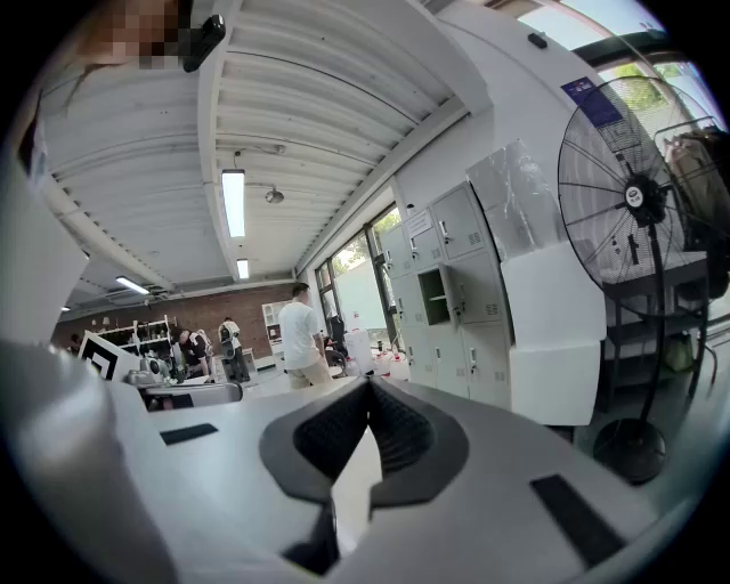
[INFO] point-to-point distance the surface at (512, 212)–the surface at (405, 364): 1.78 meters.
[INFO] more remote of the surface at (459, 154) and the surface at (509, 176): The surface at (459, 154).
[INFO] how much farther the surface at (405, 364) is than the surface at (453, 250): 0.86 meters.
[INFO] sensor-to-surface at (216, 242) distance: 2.40 meters.
